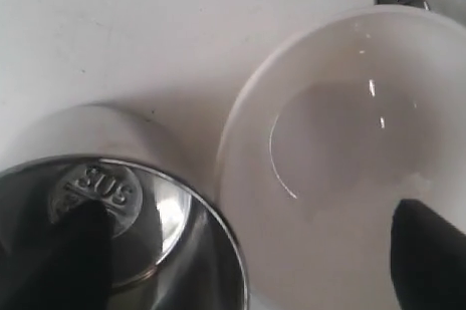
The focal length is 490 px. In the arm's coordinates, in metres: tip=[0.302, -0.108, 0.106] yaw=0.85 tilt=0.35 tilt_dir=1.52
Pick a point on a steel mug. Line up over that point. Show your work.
Steel mug: at (176, 228)
Going straight down, the gripper lands at: (191, 151)
Error right in the picture ~ -0.006 m
Error up in the picture ~ -0.032 m
Picture right, in the arm's axes = (cos(yaw), sin(yaw)) = (cos(0.85), sin(0.85)) = (0.660, 0.751)
Picture up, in the arm's axes = (-sin(yaw), cos(yaw)) = (-0.751, 0.660)
Move = error right * picture right + error up * picture up = -0.006 * (0.660, 0.751) + (-0.032) * (-0.751, 0.660) = (0.020, -0.026) m
Goal = tip + move = (0.302, -0.108) + (0.020, -0.026) = (0.322, -0.134) m
Distance to move = sqrt(0.020**2 + (-0.026)**2) = 0.033 m
Lined up to begin with (within 0.02 m)? 0.033 >= 0.02, so no
